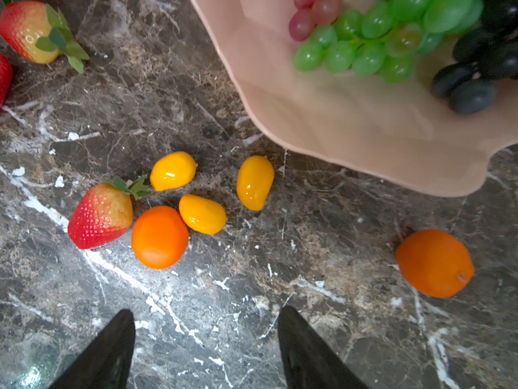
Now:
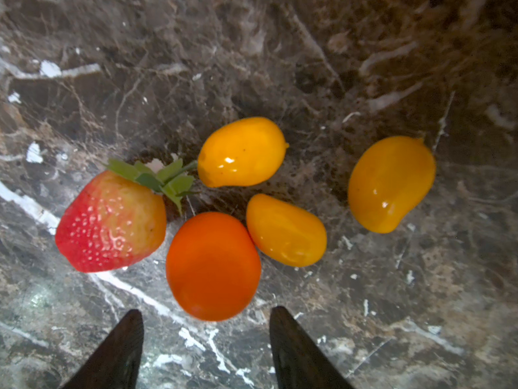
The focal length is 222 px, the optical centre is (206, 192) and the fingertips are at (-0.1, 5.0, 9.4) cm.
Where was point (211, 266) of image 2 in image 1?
[155, 231]
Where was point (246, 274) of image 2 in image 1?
[176, 235]
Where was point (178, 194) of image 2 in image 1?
[137, 192]
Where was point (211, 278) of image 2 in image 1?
[155, 237]
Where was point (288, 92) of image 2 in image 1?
[199, 138]
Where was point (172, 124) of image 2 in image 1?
[138, 160]
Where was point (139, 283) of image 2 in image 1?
[118, 263]
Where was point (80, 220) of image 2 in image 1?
[83, 208]
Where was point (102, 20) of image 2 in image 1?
[102, 111]
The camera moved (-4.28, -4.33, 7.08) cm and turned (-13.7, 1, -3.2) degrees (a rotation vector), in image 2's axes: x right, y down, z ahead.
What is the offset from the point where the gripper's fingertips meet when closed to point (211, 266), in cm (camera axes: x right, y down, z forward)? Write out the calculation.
Match in image 1: (155, 231)
Lens distortion: small
With the camera's turn undone = (155, 231) rotated by (13.7, -1, 3.2) degrees = (151, 175)
Disparity in y = 175 - 266 = -91 px
Pixels from centre = 175 - 192 = -17 px
Depth = (focal length * move down - pixels from centre * move ahead) / disparity = (222 * (-4.33) - (-17) * 7.08) / (-91) = (-961.26 - (-120.36)) / (-91) = -840.9 / (-91) = 9.2 cm
Right of the camera ≈ 0.2 cm
Down from the camera ≈ 2.9 cm
From the fingertips = (right, down, depth) - fingertips = (0.2, 2.9, 9.2) - (-0.1, 5.0, 9.4) = (0.3, -2.1, -0.2) cm
Between the fingers? no
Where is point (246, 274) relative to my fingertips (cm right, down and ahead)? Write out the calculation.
Match in image 1: (176, 235)
Lens distortion: small
With the camera's turn undone = (176, 235) rotated by (13.7, -1, 3.2) degrees = (172, 180)
Disparity in y = 180 - 274 = -94 px
Pixels from centre = 180 - 192 = -12 px
Depth = (focal length * move down - pixels from centre * move ahead) / disparity = (222 * (-4.33) - (-12) * 7.08) / (-94) = (-961.26 - (-84.96)) / (-94) = -876.3 / (-94) = 9.3 cm
Right of the camera ≈ 1.7 cm
Down from the camera ≈ 3.2 cm
From the fingertips = (right, down, depth) - fingertips = (1.7, 3.2, 9.3) - (-0.1, 5.0, 9.4) = (1.8, -1.8, -0.1) cm
Between the fingers? maybe
